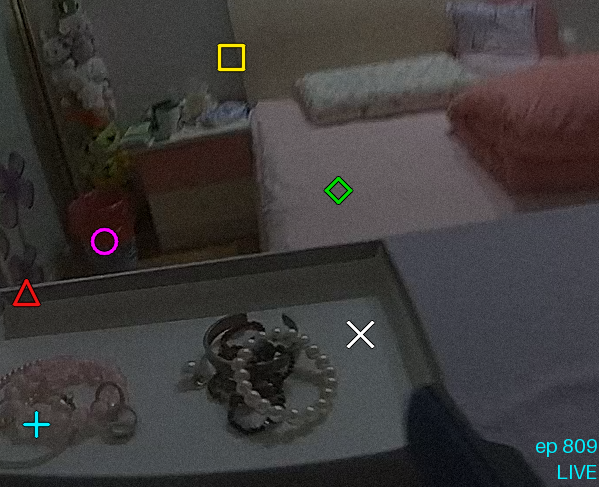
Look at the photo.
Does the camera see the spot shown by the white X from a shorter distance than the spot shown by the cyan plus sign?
No.
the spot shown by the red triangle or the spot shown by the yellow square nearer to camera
The spot shown by the red triangle.
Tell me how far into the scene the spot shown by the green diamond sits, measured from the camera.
1.35m.
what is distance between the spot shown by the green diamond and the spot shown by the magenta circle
1.04m.
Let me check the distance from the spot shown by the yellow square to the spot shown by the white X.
2.00m.
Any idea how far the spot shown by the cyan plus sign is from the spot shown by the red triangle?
0.14m.
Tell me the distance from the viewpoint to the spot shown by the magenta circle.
1.96m.
